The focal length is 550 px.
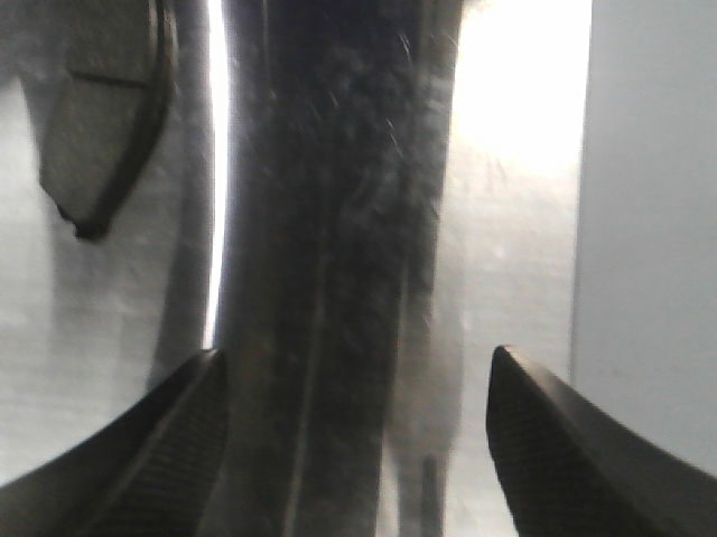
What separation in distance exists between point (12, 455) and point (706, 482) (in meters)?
0.26

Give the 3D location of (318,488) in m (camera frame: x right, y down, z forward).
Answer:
(-0.015, 0.092, 0.215)

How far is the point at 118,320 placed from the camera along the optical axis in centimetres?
22.7

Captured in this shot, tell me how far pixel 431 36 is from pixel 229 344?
0.14 meters

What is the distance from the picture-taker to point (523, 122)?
21.3 centimetres

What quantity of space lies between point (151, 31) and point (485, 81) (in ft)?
0.43

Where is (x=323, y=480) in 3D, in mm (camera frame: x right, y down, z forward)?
(-14, 89, 215)

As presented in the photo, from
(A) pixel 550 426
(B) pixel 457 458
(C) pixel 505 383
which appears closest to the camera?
(A) pixel 550 426

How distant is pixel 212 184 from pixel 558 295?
0.14 meters

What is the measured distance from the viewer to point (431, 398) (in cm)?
21.2

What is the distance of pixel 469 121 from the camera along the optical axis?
0.21 meters

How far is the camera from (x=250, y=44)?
8.65 inches

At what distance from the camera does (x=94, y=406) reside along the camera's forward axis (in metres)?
0.23

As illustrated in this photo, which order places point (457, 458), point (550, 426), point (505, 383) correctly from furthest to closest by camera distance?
point (457, 458) > point (505, 383) > point (550, 426)

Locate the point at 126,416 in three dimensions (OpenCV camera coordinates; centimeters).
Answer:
(-3.6, 2.6, 8.7)

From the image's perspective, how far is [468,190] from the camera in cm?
21.3

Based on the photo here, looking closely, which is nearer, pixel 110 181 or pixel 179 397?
pixel 179 397

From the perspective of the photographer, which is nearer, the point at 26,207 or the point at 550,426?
the point at 550,426

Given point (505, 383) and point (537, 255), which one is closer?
point (505, 383)

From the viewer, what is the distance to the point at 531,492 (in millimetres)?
91

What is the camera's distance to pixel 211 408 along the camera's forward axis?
104mm

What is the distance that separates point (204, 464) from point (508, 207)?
15.2 cm

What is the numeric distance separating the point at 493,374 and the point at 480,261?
0.325ft
